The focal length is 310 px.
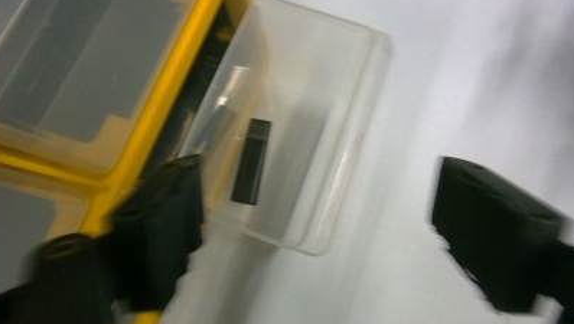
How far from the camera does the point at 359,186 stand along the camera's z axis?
9.53 inches

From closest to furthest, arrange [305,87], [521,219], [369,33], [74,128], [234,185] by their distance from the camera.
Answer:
1. [521,219]
2. [74,128]
3. [369,33]
4. [234,185]
5. [305,87]

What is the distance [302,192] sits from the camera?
243mm

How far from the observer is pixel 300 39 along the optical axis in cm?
17.8

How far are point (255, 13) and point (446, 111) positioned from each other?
17.4 cm

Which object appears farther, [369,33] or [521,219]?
[369,33]

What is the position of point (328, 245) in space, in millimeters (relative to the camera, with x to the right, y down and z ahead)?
(31, 62, 232)

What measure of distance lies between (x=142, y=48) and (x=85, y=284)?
11.6cm

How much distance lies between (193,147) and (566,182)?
10.78 inches

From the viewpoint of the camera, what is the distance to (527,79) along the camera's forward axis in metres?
0.258

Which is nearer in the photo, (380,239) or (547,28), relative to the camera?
(380,239)

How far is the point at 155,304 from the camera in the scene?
6.9cm

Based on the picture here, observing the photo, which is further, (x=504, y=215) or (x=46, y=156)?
(x=46, y=156)

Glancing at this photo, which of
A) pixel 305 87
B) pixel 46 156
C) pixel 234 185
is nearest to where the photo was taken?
pixel 46 156

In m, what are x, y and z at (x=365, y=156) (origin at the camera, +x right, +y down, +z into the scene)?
(0.062, -0.004, 0.248)

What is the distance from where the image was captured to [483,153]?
0.803 ft

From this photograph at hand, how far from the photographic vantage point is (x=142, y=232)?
64mm

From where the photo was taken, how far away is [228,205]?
24.2 centimetres

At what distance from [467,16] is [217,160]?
252 millimetres

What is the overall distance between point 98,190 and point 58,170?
0.025m

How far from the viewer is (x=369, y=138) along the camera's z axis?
25.2 centimetres

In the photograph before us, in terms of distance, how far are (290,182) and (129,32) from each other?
5.80 inches

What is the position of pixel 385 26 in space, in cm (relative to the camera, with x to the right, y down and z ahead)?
(8.8, -12.0, 27.6)
